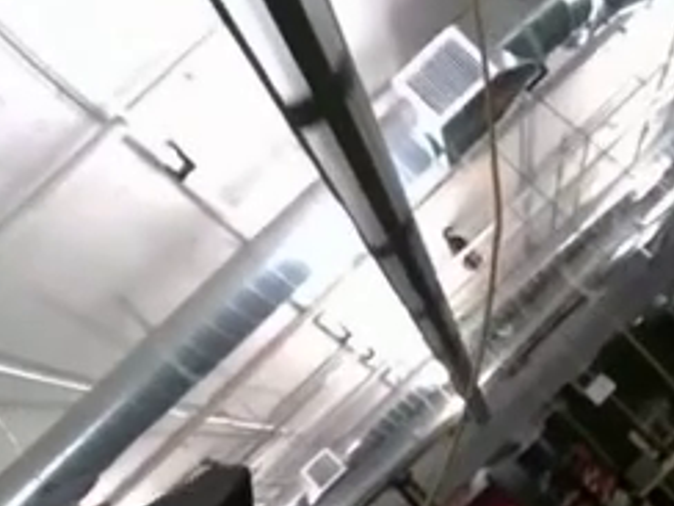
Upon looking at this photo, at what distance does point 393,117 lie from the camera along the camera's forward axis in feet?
12.389

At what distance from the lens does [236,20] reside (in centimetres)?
178.8

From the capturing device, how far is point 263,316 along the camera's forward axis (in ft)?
12.648

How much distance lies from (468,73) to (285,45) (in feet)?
6.583

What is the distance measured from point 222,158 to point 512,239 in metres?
2.442

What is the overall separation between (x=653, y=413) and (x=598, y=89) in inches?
75.48

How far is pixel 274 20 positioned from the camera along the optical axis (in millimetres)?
1819

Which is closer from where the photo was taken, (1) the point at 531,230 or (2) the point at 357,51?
(2) the point at 357,51

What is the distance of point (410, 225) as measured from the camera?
126.32 inches

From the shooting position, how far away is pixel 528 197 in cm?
551.3

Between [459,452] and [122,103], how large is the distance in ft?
10.061

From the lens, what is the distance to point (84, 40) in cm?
283.3

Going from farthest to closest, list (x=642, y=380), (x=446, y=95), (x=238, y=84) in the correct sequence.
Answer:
(x=642, y=380)
(x=446, y=95)
(x=238, y=84)

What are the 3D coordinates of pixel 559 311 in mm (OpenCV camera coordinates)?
(1357, 354, 5357)

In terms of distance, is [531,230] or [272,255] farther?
[531,230]

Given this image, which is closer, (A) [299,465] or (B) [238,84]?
(B) [238,84]

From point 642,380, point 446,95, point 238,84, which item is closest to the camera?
point 238,84

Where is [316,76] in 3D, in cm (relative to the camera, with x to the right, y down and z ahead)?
(-3.9, -38.4, 204.9)

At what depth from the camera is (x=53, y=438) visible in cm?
380.7

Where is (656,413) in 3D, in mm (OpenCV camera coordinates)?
(1884, 940, 5080)

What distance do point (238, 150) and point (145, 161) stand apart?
1.508 feet

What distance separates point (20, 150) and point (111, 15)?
523 millimetres

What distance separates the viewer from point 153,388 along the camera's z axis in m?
3.786
